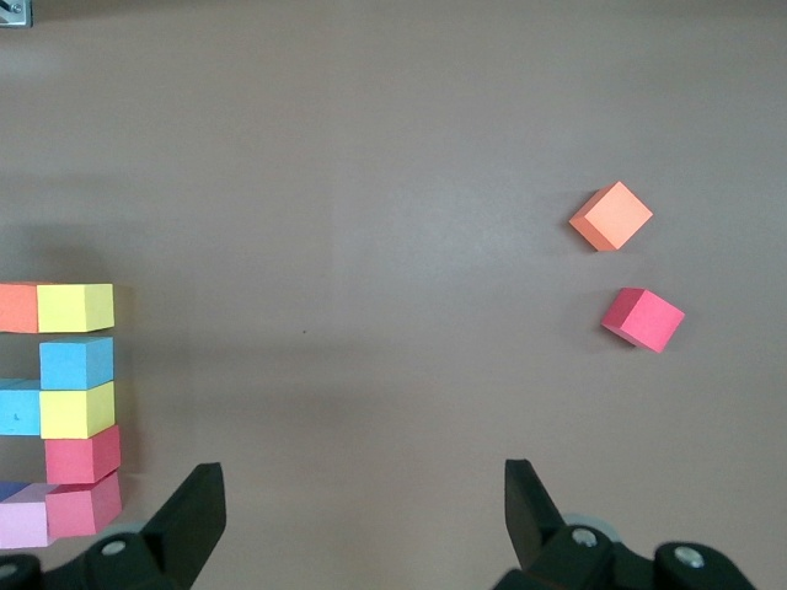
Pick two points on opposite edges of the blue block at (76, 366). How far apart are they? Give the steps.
Physical size ≈ 6.6 cm
Edge pixels: (76, 337), (76, 389)
Size in pixels = 389 − 337 = 52 px
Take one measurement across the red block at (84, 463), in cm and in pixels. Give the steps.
Physical size ≈ 6.0 cm
Edge pixels: (79, 439), (89, 483)
Size in pixels = √((89 − 79)² + (483 − 439)²) = 45 px
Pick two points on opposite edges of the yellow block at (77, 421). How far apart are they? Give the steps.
Physical size ≈ 6.1 cm
Edge pixels: (76, 391), (78, 438)
Size in pixels = √((78 − 76)² + (438 − 391)²) = 47 px
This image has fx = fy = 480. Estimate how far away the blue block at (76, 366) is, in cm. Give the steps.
Distance = focal length × physical size / size in pixels = 480 × 6.6 / 52 = 60.9 cm
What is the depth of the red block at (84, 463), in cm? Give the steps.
Distance = focal length × physical size / size in pixels = 480 × 6.0 / 45 = 64.0 cm
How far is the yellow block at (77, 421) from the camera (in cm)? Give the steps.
Distance = focal length × physical size / size in pixels = 480 × 6.1 / 47 = 62.3 cm
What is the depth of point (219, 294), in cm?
65.8
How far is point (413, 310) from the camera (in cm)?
65.9
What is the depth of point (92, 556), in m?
0.102
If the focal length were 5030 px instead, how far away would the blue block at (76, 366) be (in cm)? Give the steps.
Distance = focal length × physical size / size in pixels = 5030 × 6.6 / 52 = 638.4 cm
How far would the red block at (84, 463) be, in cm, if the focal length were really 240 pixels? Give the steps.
Distance = focal length × physical size / size in pixels = 240 × 6.0 / 45 = 32.0 cm
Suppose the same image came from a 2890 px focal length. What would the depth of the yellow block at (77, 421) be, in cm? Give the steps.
Distance = focal length × physical size / size in pixels = 2890 × 6.1 / 47 = 375.1 cm
